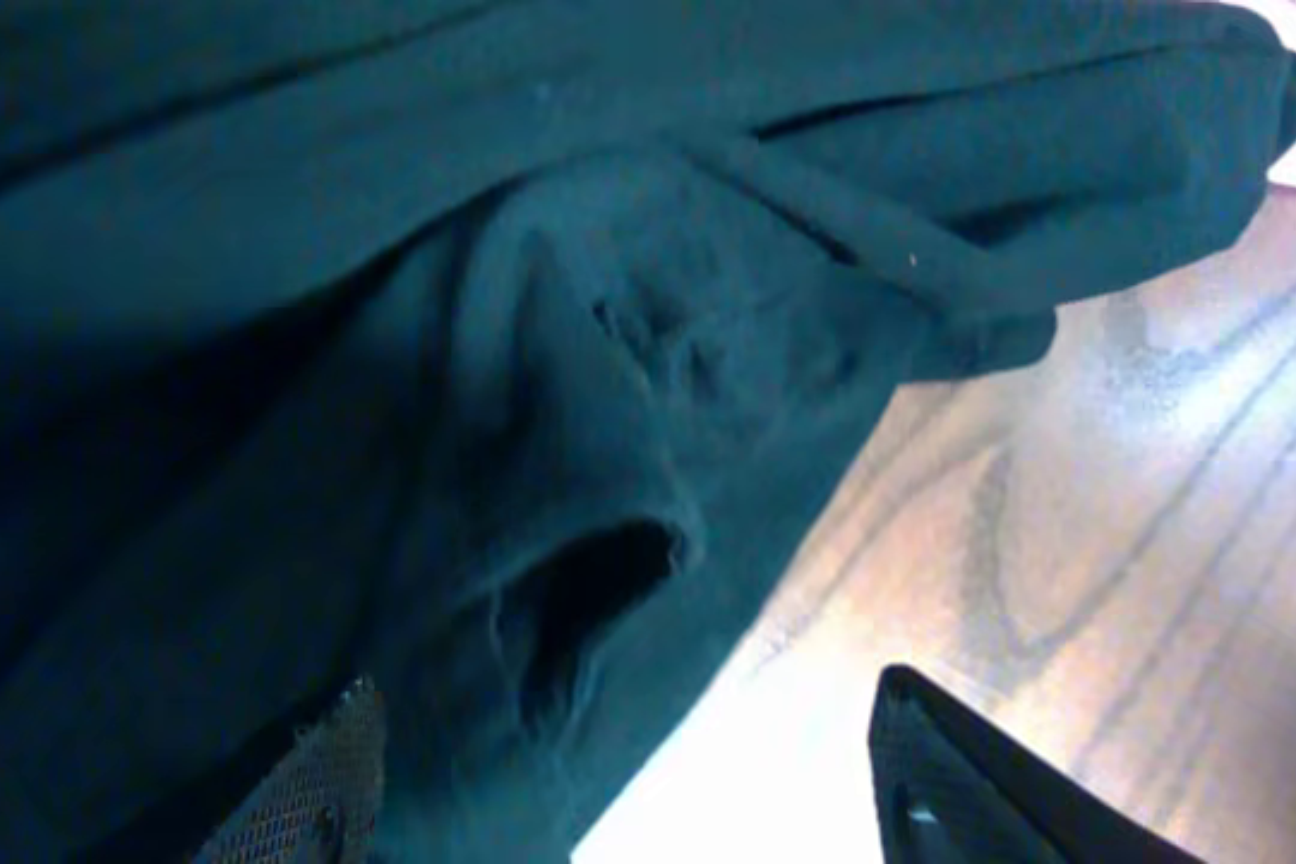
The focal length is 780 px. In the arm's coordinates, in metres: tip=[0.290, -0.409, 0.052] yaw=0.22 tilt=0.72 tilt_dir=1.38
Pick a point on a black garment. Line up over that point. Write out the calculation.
Black garment: pixel (394, 315)
Spot straight below the gripper: (526, 673)
Error right in the image: about -0.026 m
Error up in the image: about 0.059 m
Image right, in the arm's axes = (cos(yaw), sin(yaw)) = (cos(0.22), sin(0.22)) = (0.976, 0.218)
Image up, in the arm's axes = (-sin(yaw), cos(yaw)) = (-0.218, 0.976)
Move = error right * image right + error up * image up = -0.026 * (0.976, 0.218) + 0.059 * (-0.218, 0.976) = (-0.038, 0.052) m
New position = tip + move = (0.290, -0.409) + (-0.038, 0.052) = (0.252, -0.357) m
Length of the move = sqrt((-0.038)^2 + 0.052^2) = 0.064 m
Already lined up (within 0.02 m)? 0.064 >= 0.02, so no
